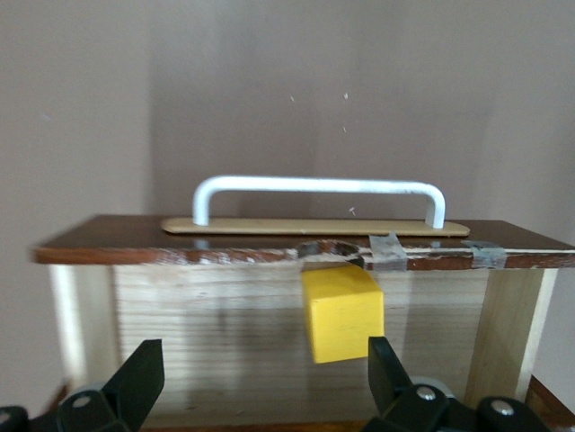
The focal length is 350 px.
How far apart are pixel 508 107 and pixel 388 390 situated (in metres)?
0.37

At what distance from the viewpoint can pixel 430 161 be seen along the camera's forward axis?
0.38 meters

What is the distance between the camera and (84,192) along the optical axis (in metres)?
0.35

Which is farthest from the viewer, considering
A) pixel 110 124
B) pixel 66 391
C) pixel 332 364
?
pixel 110 124

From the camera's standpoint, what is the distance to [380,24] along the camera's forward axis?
333mm

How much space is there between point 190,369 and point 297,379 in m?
0.09

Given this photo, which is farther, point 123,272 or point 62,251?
point 123,272

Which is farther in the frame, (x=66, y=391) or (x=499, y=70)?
(x=499, y=70)

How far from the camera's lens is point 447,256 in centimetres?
19.9

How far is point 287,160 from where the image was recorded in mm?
363

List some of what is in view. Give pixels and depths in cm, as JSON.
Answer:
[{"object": "block", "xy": [341, 312], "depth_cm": 21.2}, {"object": "drawer floor", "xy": [207, 342], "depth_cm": 27.7}, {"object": "handle", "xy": [320, 187], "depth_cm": 22.1}]

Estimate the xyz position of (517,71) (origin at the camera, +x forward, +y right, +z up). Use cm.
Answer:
(35.9, 23.8, 15.2)

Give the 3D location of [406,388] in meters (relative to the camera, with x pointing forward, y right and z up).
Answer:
(0.111, 0.038, -0.055)

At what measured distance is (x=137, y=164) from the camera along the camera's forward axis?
34.9 cm

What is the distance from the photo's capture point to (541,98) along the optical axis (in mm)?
370

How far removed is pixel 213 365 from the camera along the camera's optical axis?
0.929 feet

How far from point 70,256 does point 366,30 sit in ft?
1.03

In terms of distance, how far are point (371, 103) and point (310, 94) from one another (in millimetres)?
64
